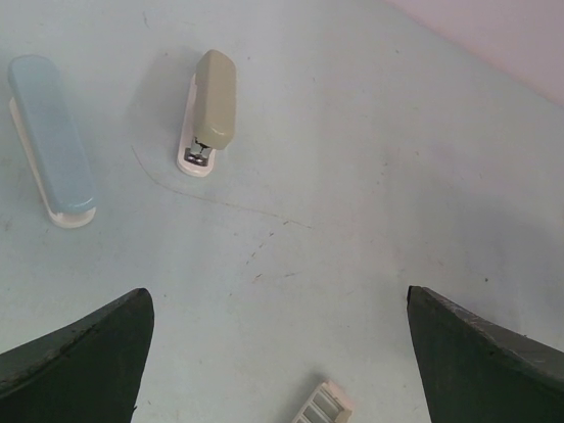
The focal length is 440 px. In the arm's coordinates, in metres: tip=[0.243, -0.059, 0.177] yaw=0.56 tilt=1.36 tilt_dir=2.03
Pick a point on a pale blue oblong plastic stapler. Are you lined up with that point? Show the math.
Pale blue oblong plastic stapler: at (39, 111)
Where the gripper would land if lowered vertically: (166, 377)
Gap right in the picture ≈ -0.106 m
Gap up in the picture ≈ 0.145 m
Picture right, in the arm's axes = (cos(yaw), sin(yaw)) = (cos(0.56), sin(0.56)) = (0.847, 0.531)
Picture up, in the arm's axes = (-sin(yaw), cos(yaw)) = (-0.531, 0.847)
Move = gap right × picture right + gap up × picture up = -0.106 × (0.847, 0.531) + 0.145 × (-0.531, 0.847) = (-0.167, 0.067) m
Goal = tip + move = (0.243, -0.059) + (-0.167, 0.067) = (0.076, 0.008) m
Length of the move = √((-0.167)² + 0.067²) = 0.180 m
Lined up (within 0.02 m)? 0.180 ≥ 0.02, so no
